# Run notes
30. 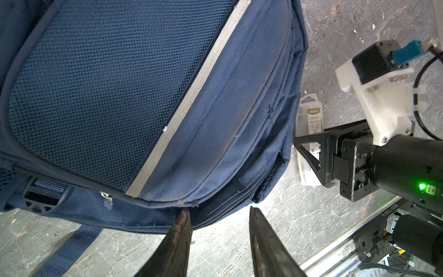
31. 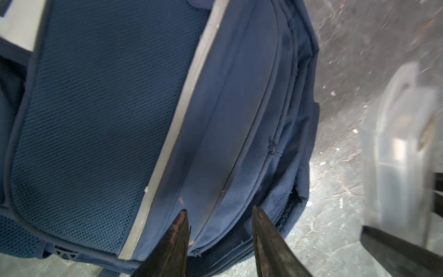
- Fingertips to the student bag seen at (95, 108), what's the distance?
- ~4.5 inches
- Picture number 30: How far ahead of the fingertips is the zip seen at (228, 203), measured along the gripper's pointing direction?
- ~2.1 inches
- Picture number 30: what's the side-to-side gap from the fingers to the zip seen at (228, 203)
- right 0.3 inches
